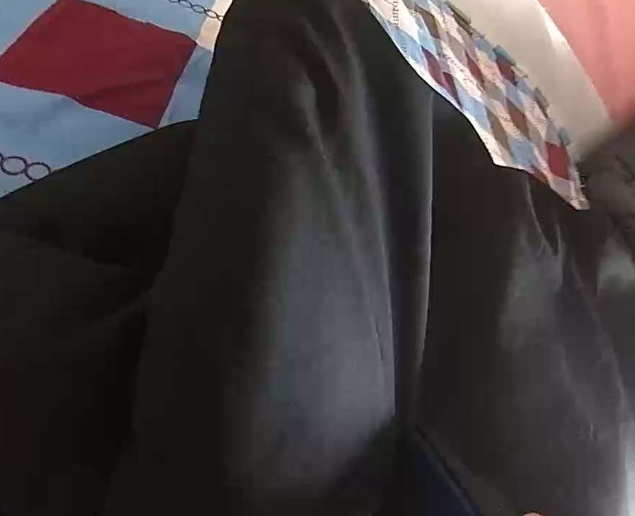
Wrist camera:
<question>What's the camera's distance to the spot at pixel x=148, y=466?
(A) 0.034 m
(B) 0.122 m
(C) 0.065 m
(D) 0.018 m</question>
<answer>(C)</answer>
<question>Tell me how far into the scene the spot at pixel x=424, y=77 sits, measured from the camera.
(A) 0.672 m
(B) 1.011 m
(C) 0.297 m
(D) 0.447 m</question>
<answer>(D)</answer>
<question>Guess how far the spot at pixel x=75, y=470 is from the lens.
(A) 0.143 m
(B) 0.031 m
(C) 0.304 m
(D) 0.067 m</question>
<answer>(D)</answer>
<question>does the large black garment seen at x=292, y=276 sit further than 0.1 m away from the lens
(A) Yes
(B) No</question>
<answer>(B)</answer>
